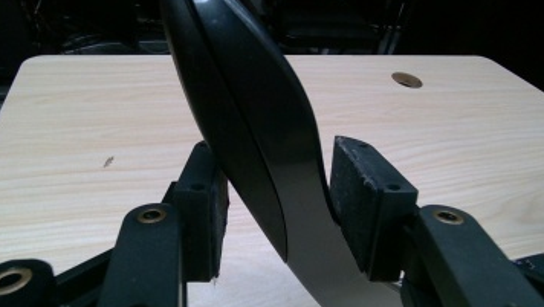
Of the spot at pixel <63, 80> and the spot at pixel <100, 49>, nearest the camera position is the spot at pixel <63, 80>.
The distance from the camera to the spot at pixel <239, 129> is 7.6 cm.
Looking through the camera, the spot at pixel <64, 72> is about 41.3 cm away.
